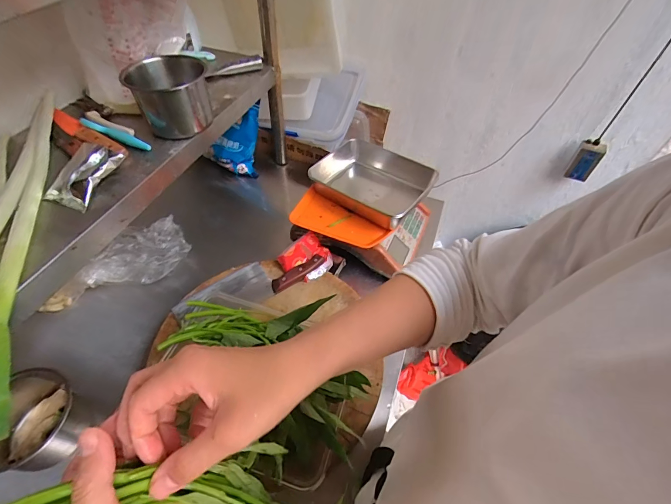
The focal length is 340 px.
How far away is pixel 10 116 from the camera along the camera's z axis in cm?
61.1

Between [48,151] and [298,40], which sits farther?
[298,40]

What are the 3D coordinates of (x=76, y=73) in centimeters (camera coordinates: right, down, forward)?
(-50.2, -34.5, 65.7)

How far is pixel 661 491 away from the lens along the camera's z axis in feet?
0.425

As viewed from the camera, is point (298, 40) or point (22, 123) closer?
point (22, 123)

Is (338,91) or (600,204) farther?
(338,91)

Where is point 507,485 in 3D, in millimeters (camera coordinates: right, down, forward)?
(87, 118, 172)

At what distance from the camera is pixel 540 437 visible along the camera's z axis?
0.554 feet

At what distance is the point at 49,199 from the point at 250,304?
344mm

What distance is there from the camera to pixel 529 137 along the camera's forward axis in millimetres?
1035

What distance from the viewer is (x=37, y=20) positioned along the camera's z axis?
0.581 meters

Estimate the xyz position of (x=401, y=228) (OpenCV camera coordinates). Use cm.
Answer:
(15.8, -5.6, 80.9)

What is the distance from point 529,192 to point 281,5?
0.965 metres

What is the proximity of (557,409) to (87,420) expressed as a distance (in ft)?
2.408

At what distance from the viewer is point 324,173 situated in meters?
0.837

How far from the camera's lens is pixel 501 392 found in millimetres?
207

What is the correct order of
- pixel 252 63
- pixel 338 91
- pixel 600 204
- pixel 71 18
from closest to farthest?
pixel 600 204 → pixel 71 18 → pixel 252 63 → pixel 338 91

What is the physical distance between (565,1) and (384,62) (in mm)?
452

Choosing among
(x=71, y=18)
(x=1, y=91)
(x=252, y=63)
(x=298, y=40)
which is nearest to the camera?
(x=71, y=18)

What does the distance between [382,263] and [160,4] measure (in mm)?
639

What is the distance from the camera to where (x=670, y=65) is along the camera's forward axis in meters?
0.795

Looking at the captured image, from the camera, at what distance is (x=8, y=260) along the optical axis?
1.453 ft

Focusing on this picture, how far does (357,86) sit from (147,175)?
75.6cm
